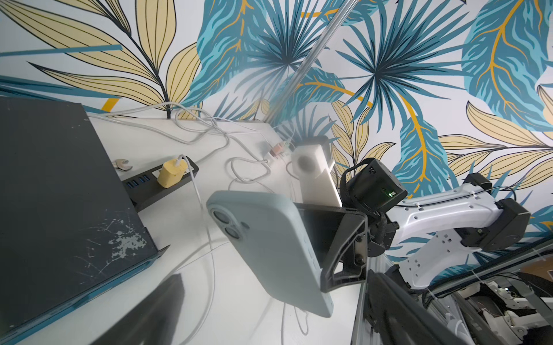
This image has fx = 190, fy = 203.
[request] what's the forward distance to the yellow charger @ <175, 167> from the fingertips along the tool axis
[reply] The yellow charger @ <175, 167>: 26.6 cm.
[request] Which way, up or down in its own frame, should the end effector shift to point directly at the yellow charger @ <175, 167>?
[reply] Shift down.
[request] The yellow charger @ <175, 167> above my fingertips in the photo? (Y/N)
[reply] Y.
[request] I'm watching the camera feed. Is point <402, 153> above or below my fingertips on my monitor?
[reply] In the photo, point <402, 153> is above the fingertips.
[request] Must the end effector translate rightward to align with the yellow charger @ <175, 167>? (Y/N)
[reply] N.
